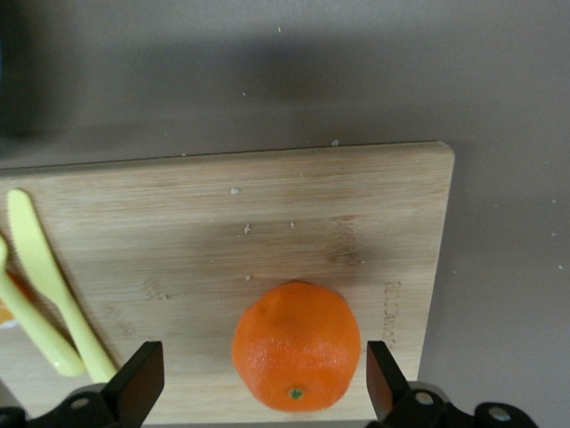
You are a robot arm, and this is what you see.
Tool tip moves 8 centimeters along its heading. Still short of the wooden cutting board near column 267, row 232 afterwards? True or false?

false

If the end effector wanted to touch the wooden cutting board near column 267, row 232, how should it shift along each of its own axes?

0.1 centimeters left / 5.1 centimeters up / 3.7 centimeters forward

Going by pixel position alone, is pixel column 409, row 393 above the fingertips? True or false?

false

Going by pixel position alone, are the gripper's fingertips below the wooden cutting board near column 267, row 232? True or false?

true

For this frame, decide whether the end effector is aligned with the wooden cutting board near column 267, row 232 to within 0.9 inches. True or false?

false

